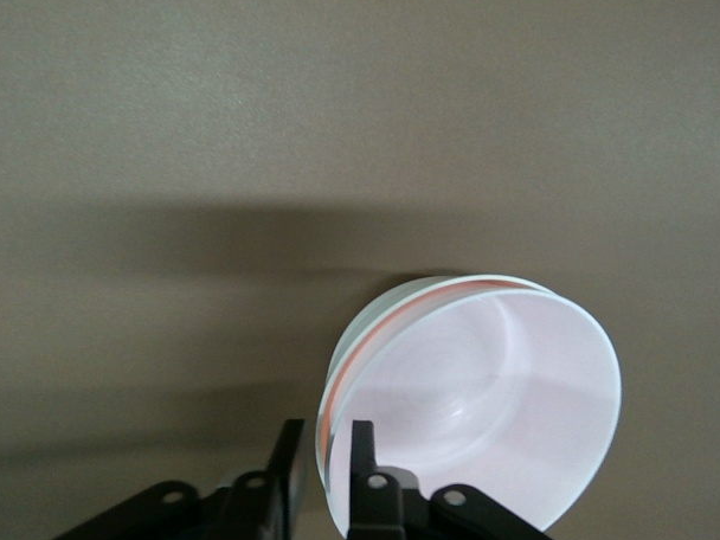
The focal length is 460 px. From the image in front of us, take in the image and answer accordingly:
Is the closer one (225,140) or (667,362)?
(225,140)

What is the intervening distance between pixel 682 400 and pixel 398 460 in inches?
6.93

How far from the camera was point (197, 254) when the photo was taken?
7.28 inches

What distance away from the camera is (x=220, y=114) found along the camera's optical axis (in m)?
0.175

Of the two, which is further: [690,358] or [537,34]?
[690,358]

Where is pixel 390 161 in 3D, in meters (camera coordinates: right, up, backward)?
(0.013, 0.046, -0.194)

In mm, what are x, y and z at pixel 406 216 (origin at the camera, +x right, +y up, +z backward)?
(20, 24, -201)

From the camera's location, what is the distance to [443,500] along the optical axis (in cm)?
10.8

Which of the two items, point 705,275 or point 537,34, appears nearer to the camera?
point 537,34

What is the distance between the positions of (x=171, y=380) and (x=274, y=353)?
4.5 centimetres

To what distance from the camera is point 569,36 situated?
0.652ft

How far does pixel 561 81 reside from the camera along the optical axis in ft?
0.665

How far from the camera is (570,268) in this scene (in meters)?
0.225

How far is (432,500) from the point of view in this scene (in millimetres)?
109

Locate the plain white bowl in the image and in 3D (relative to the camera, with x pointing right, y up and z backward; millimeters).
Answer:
[383,307], at (9, -15, -180)

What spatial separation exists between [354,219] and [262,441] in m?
0.109

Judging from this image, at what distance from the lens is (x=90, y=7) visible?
0.519ft

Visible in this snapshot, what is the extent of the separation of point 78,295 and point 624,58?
254 millimetres
